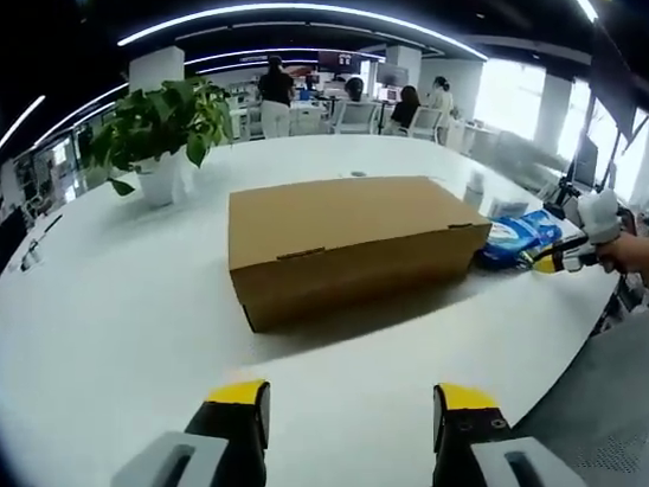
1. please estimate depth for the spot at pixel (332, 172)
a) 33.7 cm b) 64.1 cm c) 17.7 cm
b)
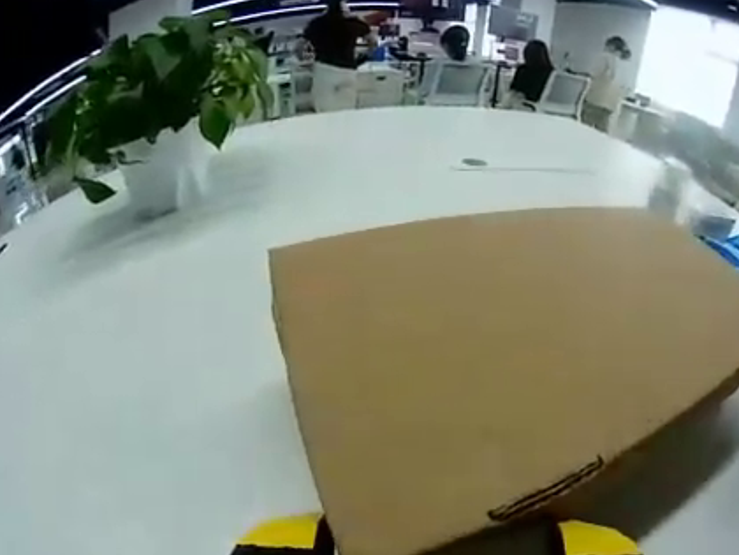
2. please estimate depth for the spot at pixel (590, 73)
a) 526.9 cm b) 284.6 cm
b)
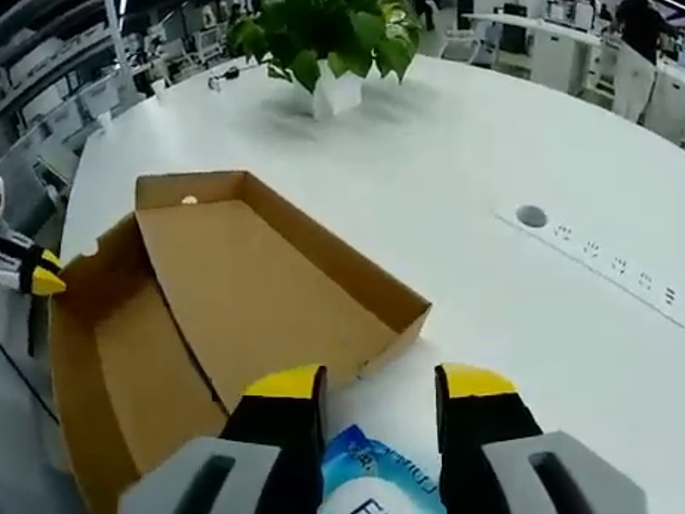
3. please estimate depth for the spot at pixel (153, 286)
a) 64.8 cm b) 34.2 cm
b)
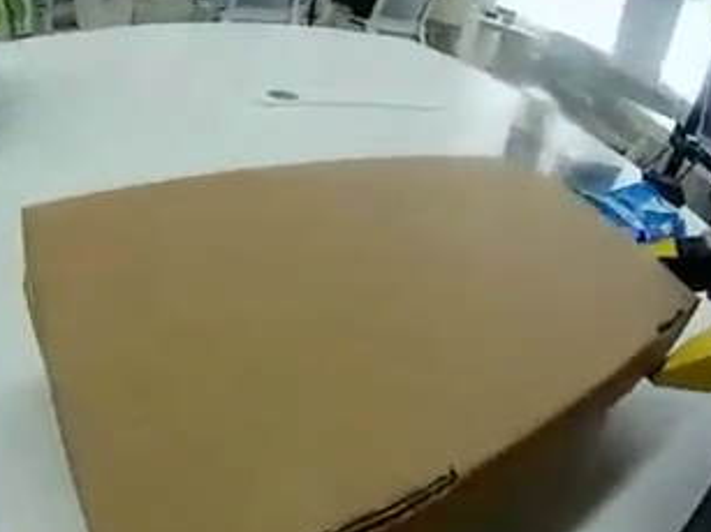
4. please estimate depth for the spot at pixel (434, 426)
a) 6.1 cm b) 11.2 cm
b)
